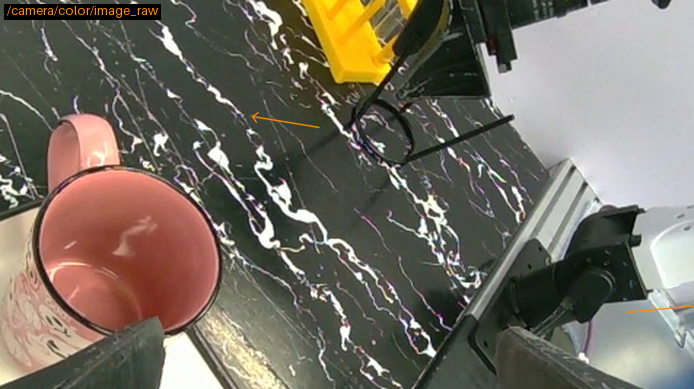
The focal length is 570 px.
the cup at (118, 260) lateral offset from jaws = 132 mm left.
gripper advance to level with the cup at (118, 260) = 142 mm.
